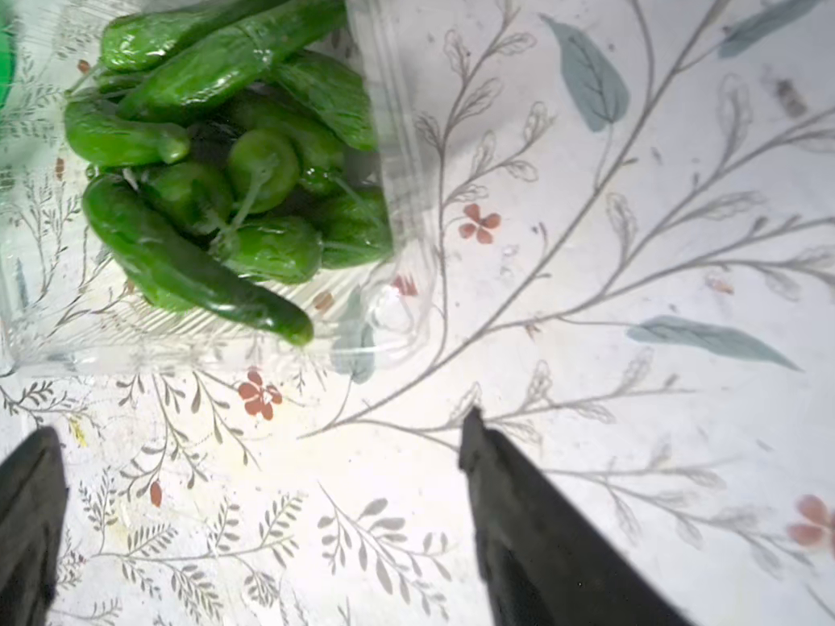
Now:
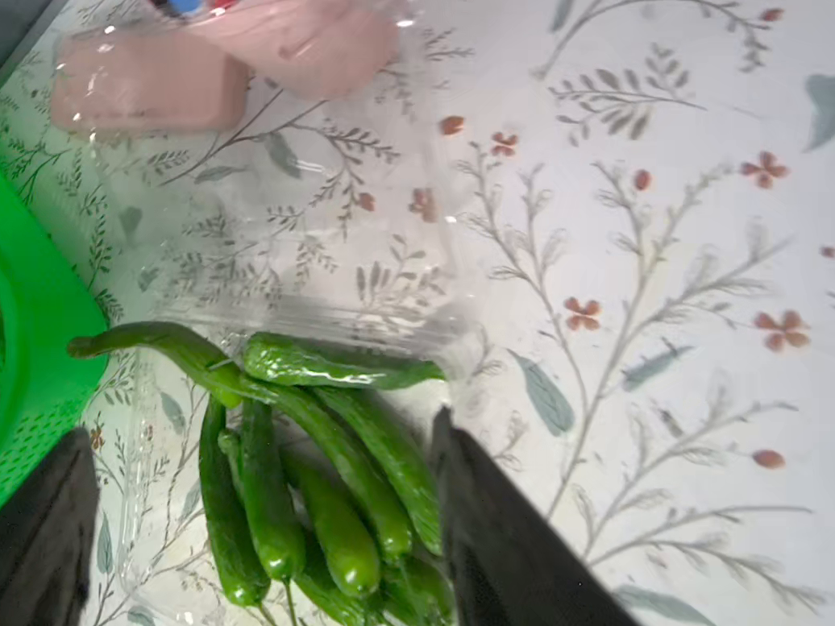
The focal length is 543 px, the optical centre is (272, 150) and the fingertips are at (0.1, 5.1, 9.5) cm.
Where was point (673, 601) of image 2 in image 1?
[732, 334]
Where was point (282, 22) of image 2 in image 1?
out of view
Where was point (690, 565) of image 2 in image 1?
[771, 289]
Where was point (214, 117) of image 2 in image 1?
out of view
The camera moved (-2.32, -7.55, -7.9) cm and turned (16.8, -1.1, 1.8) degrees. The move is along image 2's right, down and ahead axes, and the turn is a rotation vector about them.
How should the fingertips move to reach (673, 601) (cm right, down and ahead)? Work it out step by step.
In image 1: (732, 334)
Lens distortion: small
Without the rotation = (732, 334) rotated by (-16.8, 1.1, -1.8) degrees = (836, 525)
Parallax in x = 836 - 673 = 163 px
Pixels from centre = 836 - 272 = 564 px
Depth = (focal length × move right - pixels from centre × move ahead) / parallax = (543 × (-2.32) - 564 × (-7.9)) / 163 = (-1259.76 - (-4455.6)) / 163 = 3195.84 / 163 = 19.6 cm
Right of the camera ≈ 14.6 cm
Down from the camera ≈ 15.2 cm
From the fingertips = (right, down, depth) - fingertips = (14.6, 15.2, 19.6) - (0.1, 5.1, 9.5) = (14.5, 10.1, 10.1) cm
Between the fingers? no
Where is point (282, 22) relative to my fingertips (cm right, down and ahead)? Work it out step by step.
In image 1: out of view, so can't triangulate
Depth by eye ≈ 23.0 cm
Right of the camera ≈ 0.4 cm
Down from the camera ≈ -5.0 cm
From the fingertips = (right, down, depth) - fingertips = (0.4, -5.0, 23.0) - (0.1, 5.1, 9.5) = (0.3, -10.1, 13.5) cm
Between the fingers? no
